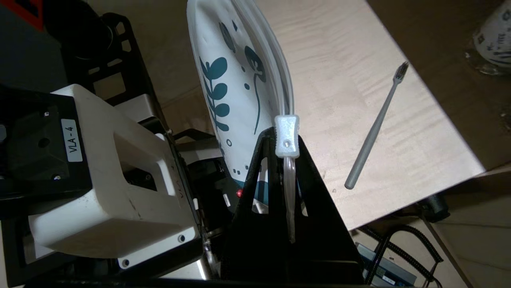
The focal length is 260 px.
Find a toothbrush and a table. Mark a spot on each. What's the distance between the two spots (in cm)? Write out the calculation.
Toothbrush: pixel (375, 128), depth ≈ 31.5 cm
Table: pixel (339, 60), depth ≈ 35.0 cm
Gap in the image plane ≈ 10.0 cm
Depth gap = 35.0 - 31.5 = 3.5 cm
Total distance = √(gap in the image plane² + depth gap²) = √(10.0² + 3.5²) = 10.6 cm
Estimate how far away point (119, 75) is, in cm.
51.3
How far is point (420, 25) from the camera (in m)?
0.349
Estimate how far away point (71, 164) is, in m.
0.201
